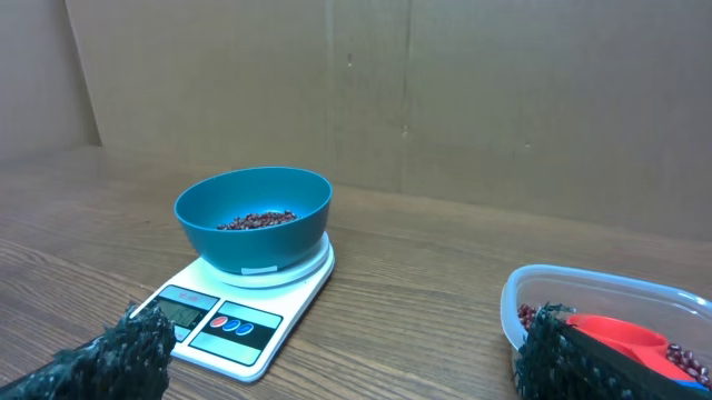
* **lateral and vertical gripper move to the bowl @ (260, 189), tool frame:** left 12 cm and down 11 cm
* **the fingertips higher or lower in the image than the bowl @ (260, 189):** lower
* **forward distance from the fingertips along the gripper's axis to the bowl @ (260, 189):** 36 cm
